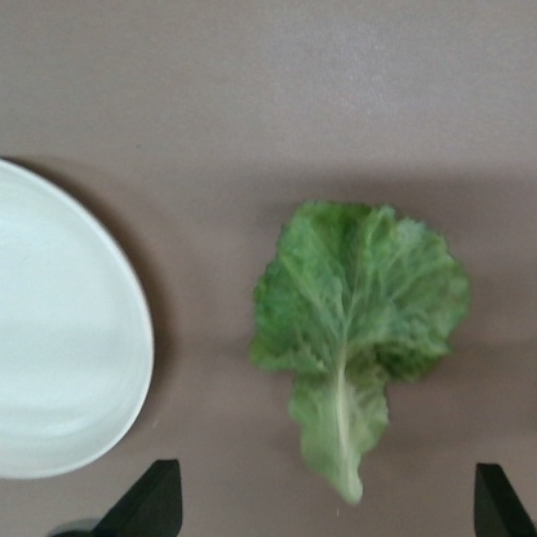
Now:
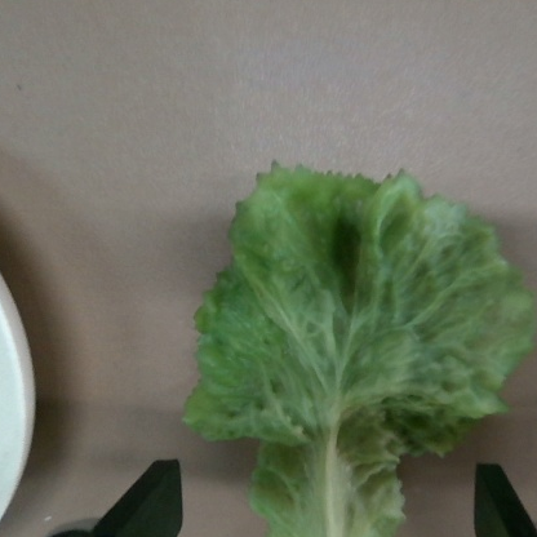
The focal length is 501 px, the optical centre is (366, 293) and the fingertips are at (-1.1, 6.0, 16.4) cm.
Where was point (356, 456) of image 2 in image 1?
[357, 381]
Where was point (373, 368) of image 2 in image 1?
[367, 326]
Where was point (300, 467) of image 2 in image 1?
[321, 388]
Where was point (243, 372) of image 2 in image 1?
[283, 328]
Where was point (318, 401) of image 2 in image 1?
[332, 346]
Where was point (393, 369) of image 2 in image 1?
[379, 327]
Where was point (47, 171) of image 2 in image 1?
[155, 196]
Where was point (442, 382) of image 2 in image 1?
[410, 335]
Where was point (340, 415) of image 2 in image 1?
[346, 355]
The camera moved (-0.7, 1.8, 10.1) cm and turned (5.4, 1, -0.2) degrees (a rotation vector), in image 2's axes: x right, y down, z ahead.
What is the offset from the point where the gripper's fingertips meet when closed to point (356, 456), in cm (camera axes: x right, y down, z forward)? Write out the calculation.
Same point in image 1: (357, 381)
Lens distortion: small
Without the rotation = (357, 381) rotated by (-5.4, -1, 0.2) degrees = (348, 431)
Disparity in y = 431 - 456 = -25 px
Pixels from centre = 431 - 293 = 138 px
Depth = (focal length · move down - pixels from centre · move ahead) / disparity = (501 · 1.8 - 138 · 10.1) / (-25) = (901.8 - 1393.8) / (-25) = -492 / (-25) = 19.7 cm
Right of the camera = (x - centre x) · depth / focal length = (356 - 366) · 19.7 / 501 = -0.4 cm
Down from the camera = (y - centre y) · depth / focal length = (456 - 293) · 19.7 / 501 = 6.4 cm
Offset = (right, down, depth) - fingertips = (-0.4, 6.4, 19.7) - (-1.1, 6.0, 16.4) = (0.7, 0.4, 3.3) cm
Between the fingers? no
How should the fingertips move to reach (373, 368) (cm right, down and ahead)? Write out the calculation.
Same point in image 1: (367, 326)
Lens distortion: small
Without the rotation = (367, 326) rotated by (-5.4, -1, 0.2) degrees = (358, 374)
Disparity in x = 358 - 373 = -15 px
Pixels from centre = 358 - 366 = -8 px
Depth = (focal length · move right - pixels from centre · move ahead) / disparity = (501 · (-0.7) - (-8) · 10.1) / (-15) = (-350.7 - (-80.8)) / (-15) = -269.9 / (-15) = 18.0 cm
Right of the camera = (x - centre x) · depth / focal length = (373 - 366) · 18.0 / 501 = 0.3 cm
Down from the camera = (y - centre y) · depth / focal length = (368 - 293) · 18.0 / 501 = 2.7 cm
Offset = (right, down, depth) - fingertips = (0.3, 2.7, 18.0) - (-1.1, 6.0, 16.4) = (1.4, -3.3, 1.6) cm
Between the fingers? no
